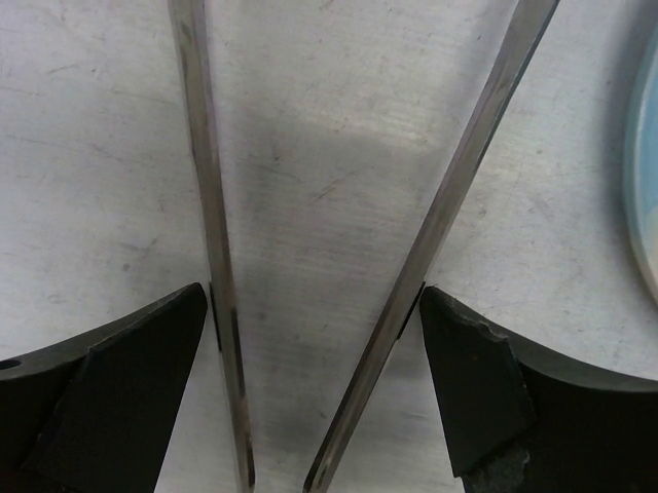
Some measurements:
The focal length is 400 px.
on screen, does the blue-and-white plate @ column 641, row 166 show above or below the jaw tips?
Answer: Above
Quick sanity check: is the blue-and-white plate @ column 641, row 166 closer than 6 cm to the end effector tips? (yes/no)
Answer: No
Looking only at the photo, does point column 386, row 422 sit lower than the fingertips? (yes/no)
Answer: Yes
